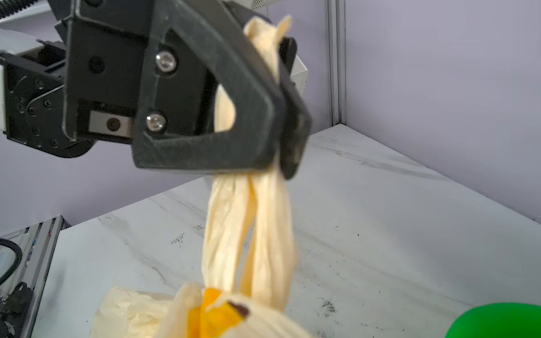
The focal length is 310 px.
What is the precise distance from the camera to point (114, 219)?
0.607 meters

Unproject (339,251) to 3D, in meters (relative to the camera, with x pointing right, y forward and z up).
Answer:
(0.097, 0.468, -0.114)

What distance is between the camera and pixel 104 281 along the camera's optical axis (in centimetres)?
46.8

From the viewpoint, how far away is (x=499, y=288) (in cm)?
39.5

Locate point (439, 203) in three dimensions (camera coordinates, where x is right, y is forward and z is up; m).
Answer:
(0.259, 0.526, -0.052)

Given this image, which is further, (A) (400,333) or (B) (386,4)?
(B) (386,4)

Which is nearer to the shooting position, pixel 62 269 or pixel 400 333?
pixel 400 333

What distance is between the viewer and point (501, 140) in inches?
19.76

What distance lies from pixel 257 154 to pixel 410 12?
60.8 cm

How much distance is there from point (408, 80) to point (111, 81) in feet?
1.985

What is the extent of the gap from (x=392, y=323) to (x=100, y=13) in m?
0.396

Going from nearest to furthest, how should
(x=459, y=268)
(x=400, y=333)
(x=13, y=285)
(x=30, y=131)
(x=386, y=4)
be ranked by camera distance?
(x=30, y=131)
(x=400, y=333)
(x=459, y=268)
(x=13, y=285)
(x=386, y=4)

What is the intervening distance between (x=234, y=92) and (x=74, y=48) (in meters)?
0.078

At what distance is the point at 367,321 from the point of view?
1.227 ft

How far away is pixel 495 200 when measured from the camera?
0.536 meters

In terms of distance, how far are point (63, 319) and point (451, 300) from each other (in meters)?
0.521

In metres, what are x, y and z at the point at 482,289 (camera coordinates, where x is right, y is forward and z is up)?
(0.242, 0.395, -0.132)

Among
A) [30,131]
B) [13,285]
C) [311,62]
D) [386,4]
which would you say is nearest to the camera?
[30,131]

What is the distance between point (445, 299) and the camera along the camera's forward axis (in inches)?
15.32

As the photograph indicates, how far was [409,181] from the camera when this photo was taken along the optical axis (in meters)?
0.584

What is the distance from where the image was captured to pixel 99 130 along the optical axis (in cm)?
12.7

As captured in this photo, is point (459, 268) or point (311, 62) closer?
point (459, 268)

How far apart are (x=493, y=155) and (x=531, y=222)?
101 millimetres
